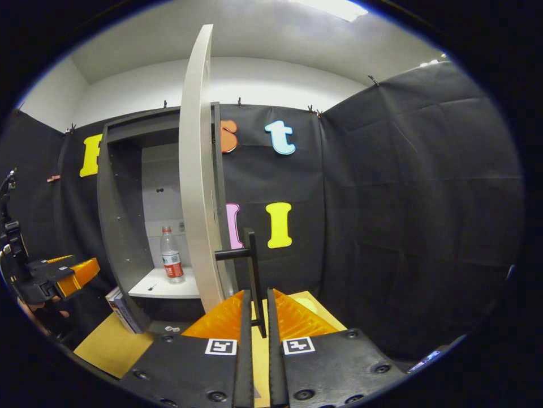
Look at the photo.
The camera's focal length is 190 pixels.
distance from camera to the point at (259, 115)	94.8 cm
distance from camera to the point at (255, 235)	96.0 cm
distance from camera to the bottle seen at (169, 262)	43.2 cm
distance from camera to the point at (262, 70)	107.4 cm
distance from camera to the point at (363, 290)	75.4 cm
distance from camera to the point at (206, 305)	11.2 cm
